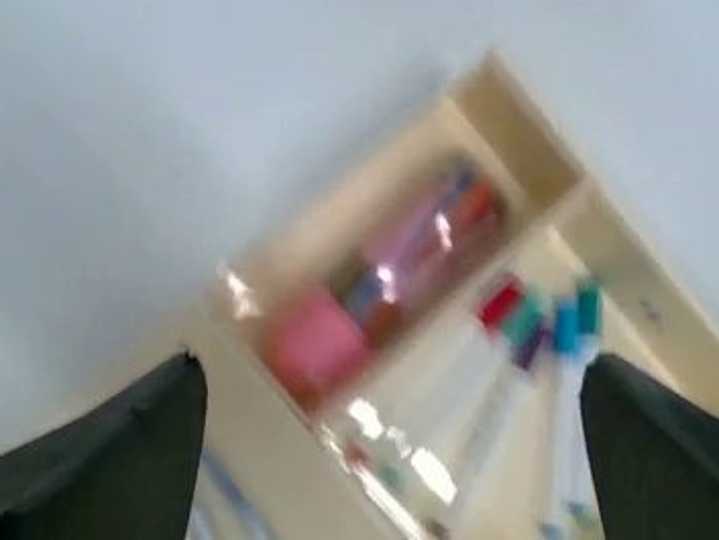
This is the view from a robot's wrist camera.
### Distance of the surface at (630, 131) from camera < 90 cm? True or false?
true

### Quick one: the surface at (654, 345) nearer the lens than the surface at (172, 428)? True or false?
false

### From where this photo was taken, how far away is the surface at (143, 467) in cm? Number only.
11.5

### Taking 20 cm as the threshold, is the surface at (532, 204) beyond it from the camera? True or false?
true

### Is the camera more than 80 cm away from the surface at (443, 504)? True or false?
false

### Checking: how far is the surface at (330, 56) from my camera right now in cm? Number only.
40.7

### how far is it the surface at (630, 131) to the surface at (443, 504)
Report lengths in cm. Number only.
22.0

